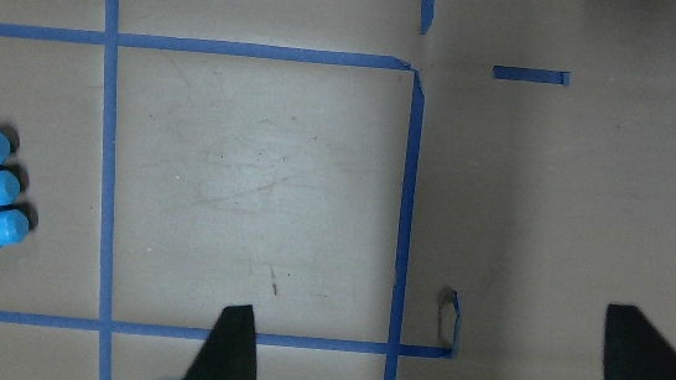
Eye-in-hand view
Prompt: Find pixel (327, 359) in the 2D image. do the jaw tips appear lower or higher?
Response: In the 2D image, the jaw tips appear higher than pixel (327, 359).

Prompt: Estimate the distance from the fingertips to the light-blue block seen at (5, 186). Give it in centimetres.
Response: Estimated at 41.0 centimetres.

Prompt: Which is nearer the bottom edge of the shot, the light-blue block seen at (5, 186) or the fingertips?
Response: The fingertips are closer to the bottom edge than the light-blue block seen at (5, 186).

